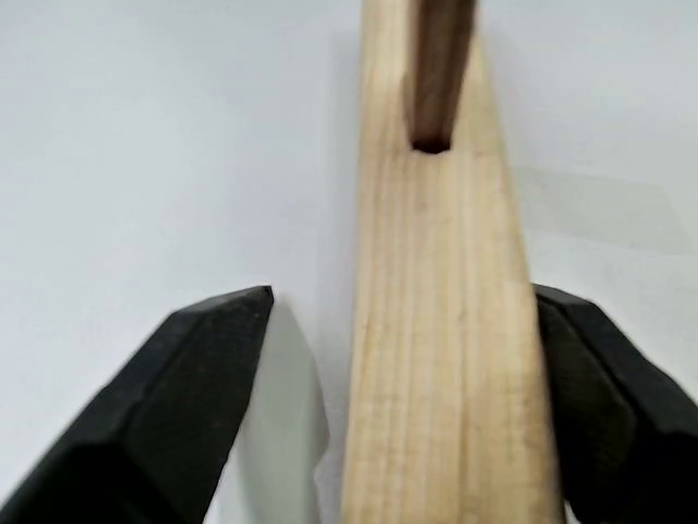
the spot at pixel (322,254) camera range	4.3 inches
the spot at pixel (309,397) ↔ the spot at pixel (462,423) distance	1.7 inches
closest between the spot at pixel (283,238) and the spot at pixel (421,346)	The spot at pixel (421,346)
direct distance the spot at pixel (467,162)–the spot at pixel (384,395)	2.4 inches
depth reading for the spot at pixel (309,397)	3.6 inches
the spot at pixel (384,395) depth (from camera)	2.6 inches
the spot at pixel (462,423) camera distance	2.5 inches
